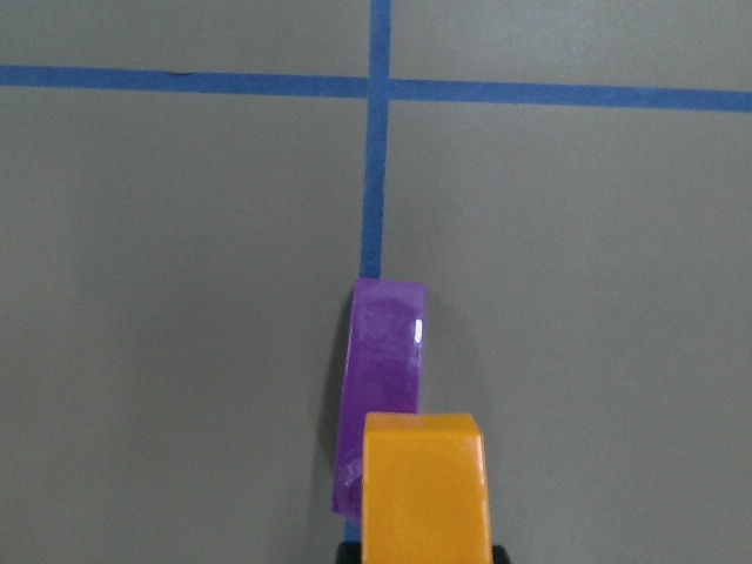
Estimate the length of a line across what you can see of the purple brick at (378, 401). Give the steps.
Actual span ≈ 3.0 cm
Opposite edges: (342, 398), (417, 406)
Span in the image = √((417 - 342)² + (406 - 398)²) = 75 px
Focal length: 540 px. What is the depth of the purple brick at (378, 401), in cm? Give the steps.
Distance from the camera = focal length · actual span / span in the image = 540 · 3.0 / 75 = 21.6 cm
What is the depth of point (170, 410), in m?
0.25
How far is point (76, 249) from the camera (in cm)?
25.6
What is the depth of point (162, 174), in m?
0.26
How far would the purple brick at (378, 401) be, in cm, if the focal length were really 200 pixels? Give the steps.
Distance from the camera = focal length · actual span / span in the image = 200 · 3.0 / 75 = 8.0 cm
